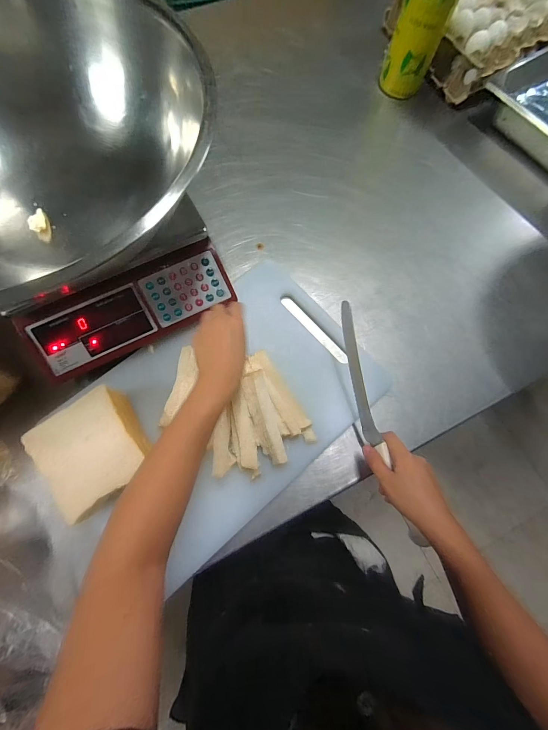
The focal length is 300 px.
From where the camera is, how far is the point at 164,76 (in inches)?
13.73

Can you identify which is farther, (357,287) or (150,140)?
(357,287)

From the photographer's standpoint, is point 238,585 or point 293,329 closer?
point 238,585

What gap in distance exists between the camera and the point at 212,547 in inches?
15.71

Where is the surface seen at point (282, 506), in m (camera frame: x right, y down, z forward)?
(0.012, 0.201, 0.429)

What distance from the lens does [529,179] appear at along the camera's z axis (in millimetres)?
598

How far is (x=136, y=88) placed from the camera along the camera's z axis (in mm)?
373

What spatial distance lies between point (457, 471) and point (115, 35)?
1.585 metres

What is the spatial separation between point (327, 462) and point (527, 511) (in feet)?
4.511

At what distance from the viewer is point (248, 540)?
0.416 m

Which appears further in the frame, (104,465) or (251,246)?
(251,246)

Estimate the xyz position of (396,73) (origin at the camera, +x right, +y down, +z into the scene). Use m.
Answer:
(0.250, -0.597, 0.617)

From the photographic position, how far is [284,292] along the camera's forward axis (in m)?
0.516

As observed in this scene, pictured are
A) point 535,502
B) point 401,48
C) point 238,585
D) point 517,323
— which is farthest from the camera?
point 535,502

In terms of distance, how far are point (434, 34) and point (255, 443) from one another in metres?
0.793

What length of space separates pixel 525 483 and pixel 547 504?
123mm

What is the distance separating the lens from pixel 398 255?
55.5cm

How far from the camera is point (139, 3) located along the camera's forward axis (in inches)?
12.41

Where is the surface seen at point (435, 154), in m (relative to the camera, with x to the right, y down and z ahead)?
(0.331, -0.431, 0.618)

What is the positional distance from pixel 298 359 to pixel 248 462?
0.577 feet

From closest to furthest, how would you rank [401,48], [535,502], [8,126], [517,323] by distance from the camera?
[8,126] < [517,323] < [401,48] < [535,502]

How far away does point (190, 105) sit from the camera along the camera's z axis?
0.347m

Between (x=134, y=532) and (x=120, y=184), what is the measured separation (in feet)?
1.529
